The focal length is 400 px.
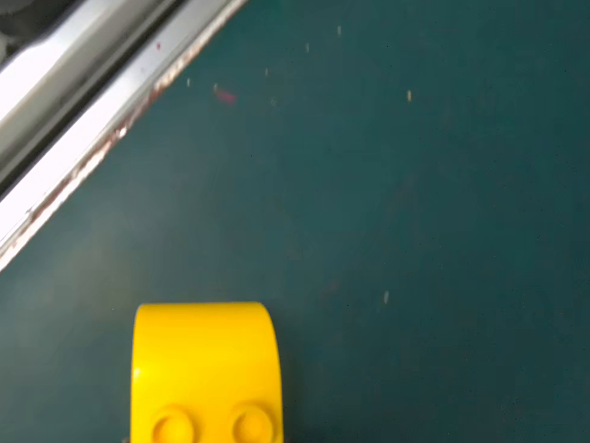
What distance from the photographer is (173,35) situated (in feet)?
0.388

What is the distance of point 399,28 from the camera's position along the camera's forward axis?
14.1cm

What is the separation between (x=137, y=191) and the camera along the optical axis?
10.6 cm

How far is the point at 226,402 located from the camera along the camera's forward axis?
0.079 meters

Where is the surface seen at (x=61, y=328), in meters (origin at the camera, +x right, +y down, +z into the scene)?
(-0.060, 0.026, 0.093)

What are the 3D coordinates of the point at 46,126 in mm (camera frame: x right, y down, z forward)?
(-70, -26, 103)

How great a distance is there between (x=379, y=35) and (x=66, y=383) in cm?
13.2

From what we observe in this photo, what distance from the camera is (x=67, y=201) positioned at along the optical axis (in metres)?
0.100

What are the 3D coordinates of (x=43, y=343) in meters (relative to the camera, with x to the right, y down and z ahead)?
(-0.064, 0.030, 0.091)

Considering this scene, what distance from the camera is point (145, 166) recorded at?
0.355ft

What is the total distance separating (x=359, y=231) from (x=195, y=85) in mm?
62

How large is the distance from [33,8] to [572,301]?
171mm

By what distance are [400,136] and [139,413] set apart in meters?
0.103

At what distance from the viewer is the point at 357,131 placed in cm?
13.0

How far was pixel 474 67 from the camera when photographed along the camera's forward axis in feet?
0.481

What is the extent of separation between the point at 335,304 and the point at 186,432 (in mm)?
55

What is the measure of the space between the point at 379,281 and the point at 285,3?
83 mm

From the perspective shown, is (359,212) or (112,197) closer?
(112,197)

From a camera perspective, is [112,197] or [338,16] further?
[338,16]

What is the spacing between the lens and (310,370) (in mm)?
112

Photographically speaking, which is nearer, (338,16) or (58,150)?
(58,150)
